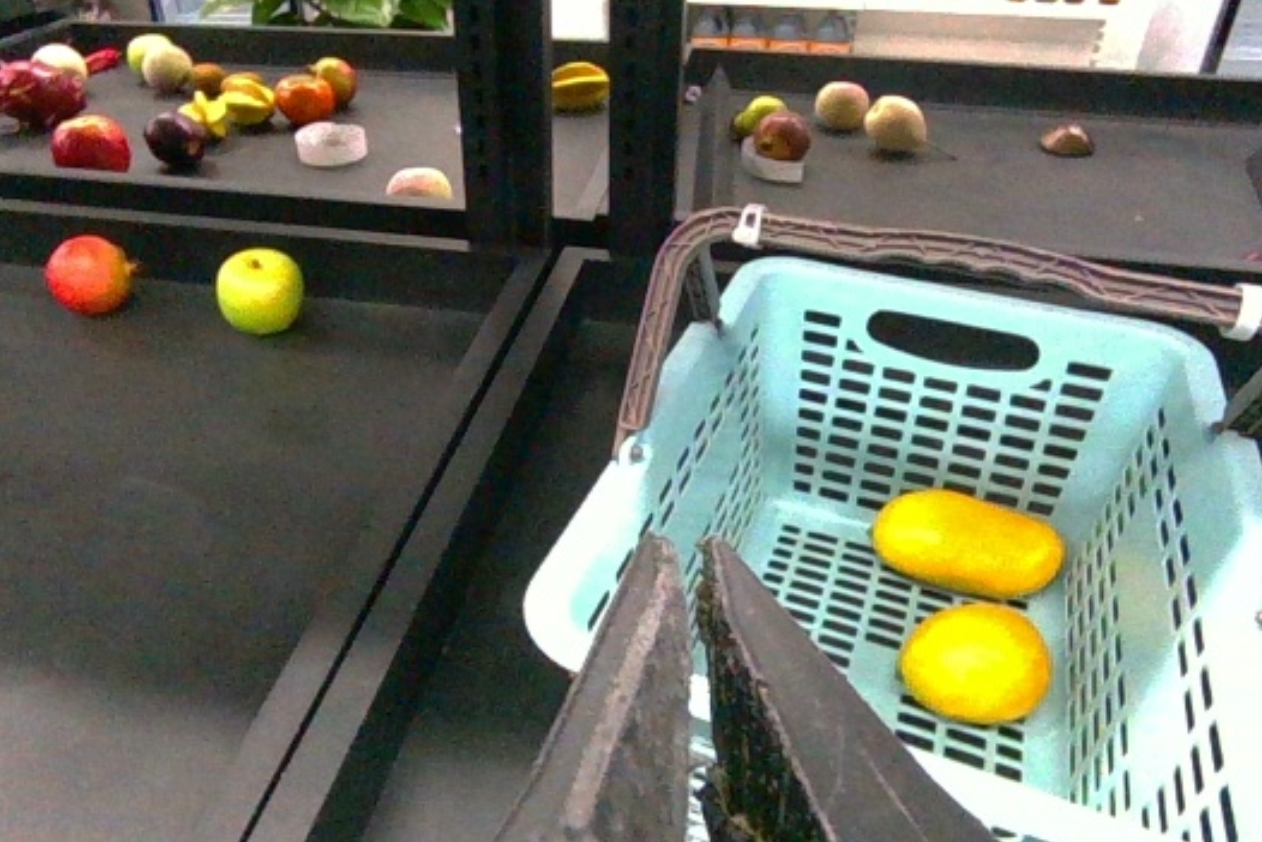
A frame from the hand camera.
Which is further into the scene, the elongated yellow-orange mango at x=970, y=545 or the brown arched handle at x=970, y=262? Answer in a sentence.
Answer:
Of the pair the elongated yellow-orange mango at x=970, y=545 and the brown arched handle at x=970, y=262, the one farther out is the elongated yellow-orange mango.
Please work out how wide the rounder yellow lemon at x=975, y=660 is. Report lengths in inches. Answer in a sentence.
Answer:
The rounder yellow lemon at x=975, y=660 measures 3.4 in across.
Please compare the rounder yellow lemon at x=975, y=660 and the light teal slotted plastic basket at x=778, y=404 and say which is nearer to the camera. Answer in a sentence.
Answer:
Looking at the rounder yellow lemon at x=975, y=660 and the light teal slotted plastic basket at x=778, y=404, what sits nearer the lens is the rounder yellow lemon.
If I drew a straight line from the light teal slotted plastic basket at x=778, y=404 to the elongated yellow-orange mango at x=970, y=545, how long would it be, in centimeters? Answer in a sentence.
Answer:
The light teal slotted plastic basket at x=778, y=404 and the elongated yellow-orange mango at x=970, y=545 sit about 15.9 cm from each other.
